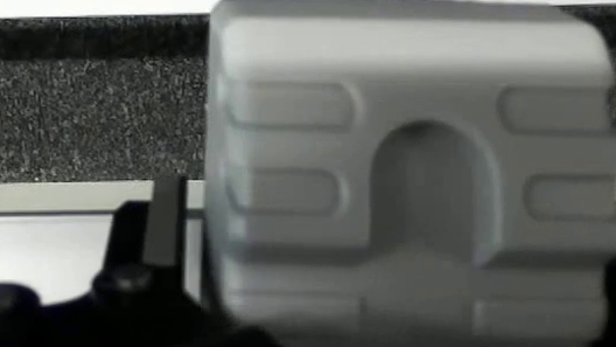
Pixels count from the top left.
Q1. Give the 3D distance separating the spot at pixel 496,102 and the spot at pixel 349,293.
[a] 12.8 cm [b] 23.8 cm [c] 6.9 cm [d] 3.7 cm
A1. [d]

Q2. For this image, determine the depth of the spot at pixel 443,83.
[a] 6.2 cm [b] 13.6 cm
A2. [b]

Q3. Is the duster at pixel 417,192 out past 7 cm from the camera?
[a] No [b] Yes
A3. [b]

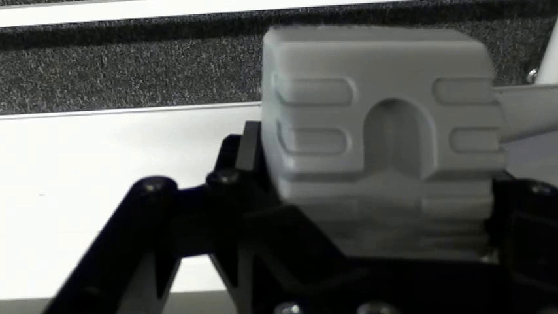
Q4. Give the 3D distance separating the spot at pixel 446,121 and the spot at pixel 412,201.
[a] 7.6 cm [b] 13.6 cm [c] 2.4 cm [d] 4.2 cm
A4. [c]

Q5. For this image, determine the depth of the duster at pixel 384,135.
[a] 13.8 cm [b] 22.0 cm [c] 55.9 cm [d] 35.0 cm
A5. [a]

Q6. Is the spot at pixel 412,201 out past 33 cm from the camera?
[a] No [b] Yes
A6. [a]

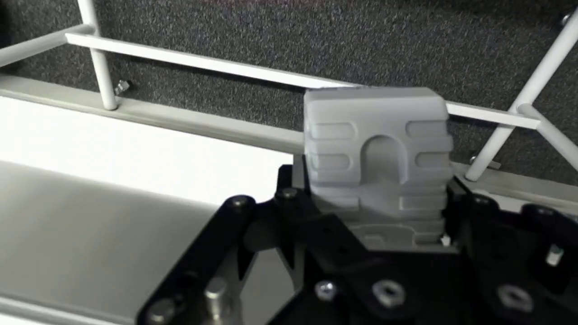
Q7. Give the 3D distance separating the duster at pixel 379,167 and the spot at pixel 400,124.
A7. 2.0 cm.

Q8. For this image, determine the depth of the duster at pixel 379,167.
[a] 43.8 cm [b] 13.7 cm [c] 24.5 cm
A8. [b]

Q9. Is the spot at pixel 490,104 out past 130 cm from the camera?
[a] No [b] Yes
A9. [a]

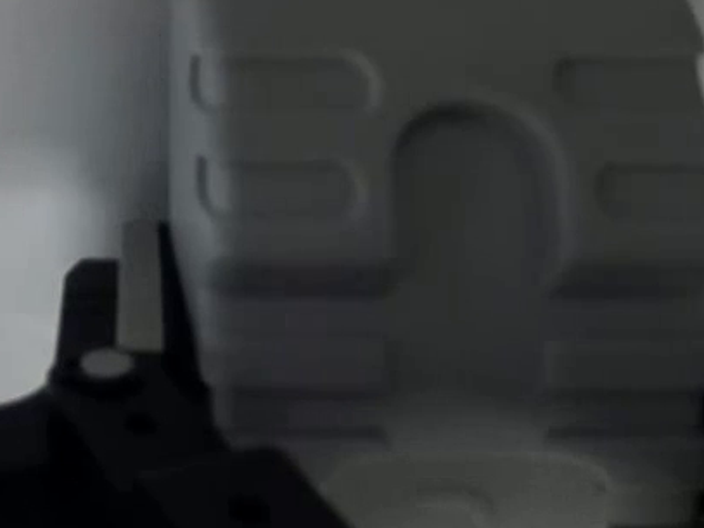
Q10. Give the 3D distance separating the duster at pixel 471,212 and the spot at pixel 127,21.
[a] 13.2 cm [b] 8.6 cm [c] 5.6 cm [d] 20.2 cm
A10. [c]

Q11. For this image, determine the depth of the spot at pixel 549,360.
[a] 7.4 cm [b] 14.1 cm
A11. [b]

Q12. Is the spot at pixel 97,38 out past 30 cm from the camera?
[a] Yes [b] No
A12. [b]

